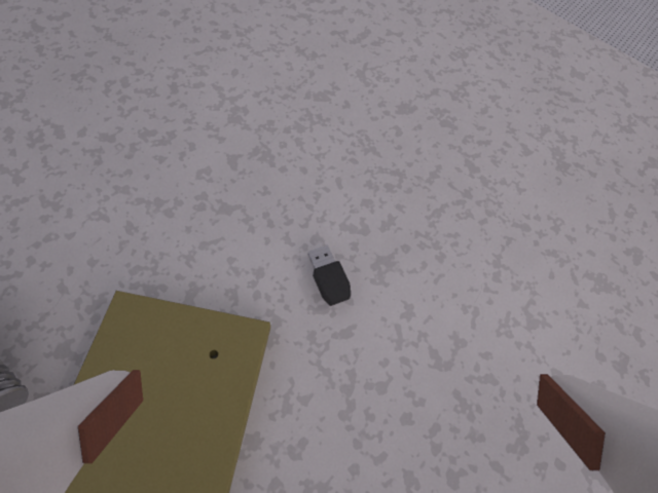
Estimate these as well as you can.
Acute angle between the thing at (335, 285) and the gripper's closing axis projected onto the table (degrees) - 66°
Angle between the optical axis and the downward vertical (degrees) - 27°
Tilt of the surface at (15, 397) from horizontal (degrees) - 90°
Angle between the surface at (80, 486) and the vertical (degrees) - 90°
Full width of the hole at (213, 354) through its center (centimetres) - 0.4 cm
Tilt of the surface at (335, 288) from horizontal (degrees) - 6°
